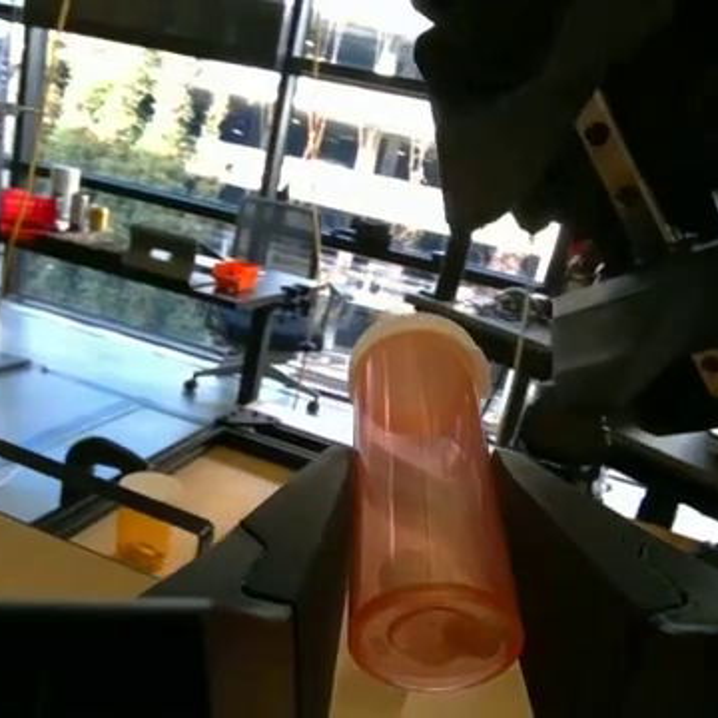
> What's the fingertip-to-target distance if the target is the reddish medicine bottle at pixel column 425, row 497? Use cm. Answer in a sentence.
Measured at the fingertips, my distance to the reddish medicine bottle at pixel column 425, row 497 is 1.3 centimeters.
